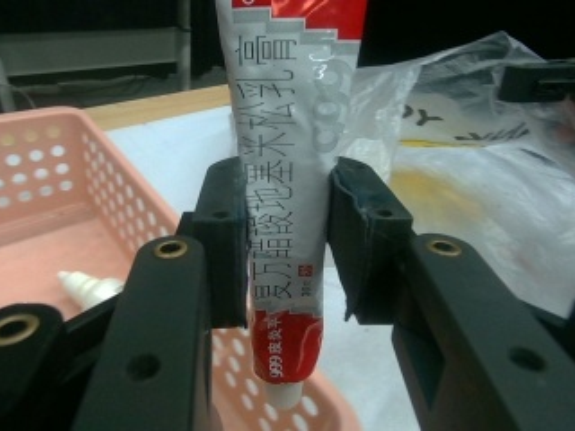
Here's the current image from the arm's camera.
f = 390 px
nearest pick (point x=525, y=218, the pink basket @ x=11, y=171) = The pink basket @ x=11, y=171
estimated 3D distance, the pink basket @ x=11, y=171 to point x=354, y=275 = 11 inches
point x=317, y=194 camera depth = 4 inches
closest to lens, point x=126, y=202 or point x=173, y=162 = Point x=126, y=202
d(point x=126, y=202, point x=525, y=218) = 16 inches
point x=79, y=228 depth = 12 inches
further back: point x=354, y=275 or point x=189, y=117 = Point x=189, y=117
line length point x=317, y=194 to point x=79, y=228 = 10 inches
